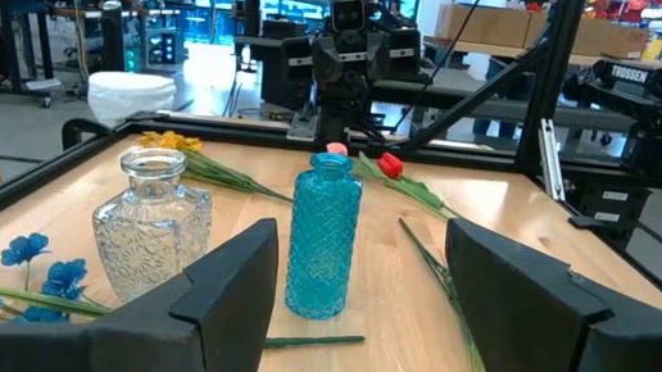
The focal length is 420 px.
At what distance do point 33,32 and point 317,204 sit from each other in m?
5.078

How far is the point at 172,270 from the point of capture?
1.009ft

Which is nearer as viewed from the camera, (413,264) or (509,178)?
(413,264)

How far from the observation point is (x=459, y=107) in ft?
2.467

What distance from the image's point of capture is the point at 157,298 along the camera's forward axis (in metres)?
0.066

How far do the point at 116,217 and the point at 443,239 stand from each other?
14.45 inches

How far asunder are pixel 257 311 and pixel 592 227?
2.055 feet

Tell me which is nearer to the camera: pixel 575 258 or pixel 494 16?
pixel 575 258

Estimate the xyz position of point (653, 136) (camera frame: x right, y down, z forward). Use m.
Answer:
(0.597, -0.092, 0.767)

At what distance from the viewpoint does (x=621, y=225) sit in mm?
810

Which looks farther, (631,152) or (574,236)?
(631,152)

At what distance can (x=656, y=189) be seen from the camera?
79.4cm

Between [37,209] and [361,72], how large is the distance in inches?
17.17

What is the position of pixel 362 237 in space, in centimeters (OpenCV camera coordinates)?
(3.7, 6.1, 49.4)

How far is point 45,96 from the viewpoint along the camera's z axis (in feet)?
13.099

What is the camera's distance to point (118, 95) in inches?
91.46

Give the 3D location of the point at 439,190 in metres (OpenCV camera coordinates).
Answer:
(0.171, 0.007, 0.661)

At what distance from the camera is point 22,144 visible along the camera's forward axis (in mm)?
2986

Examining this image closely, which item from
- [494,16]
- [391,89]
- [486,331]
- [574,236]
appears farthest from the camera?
[494,16]

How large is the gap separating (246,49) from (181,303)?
1.440 metres

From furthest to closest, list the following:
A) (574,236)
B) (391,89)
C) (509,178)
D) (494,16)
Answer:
1. (494,16)
2. (391,89)
3. (509,178)
4. (574,236)

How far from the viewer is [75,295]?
12.44 inches

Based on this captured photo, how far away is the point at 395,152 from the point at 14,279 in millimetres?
600
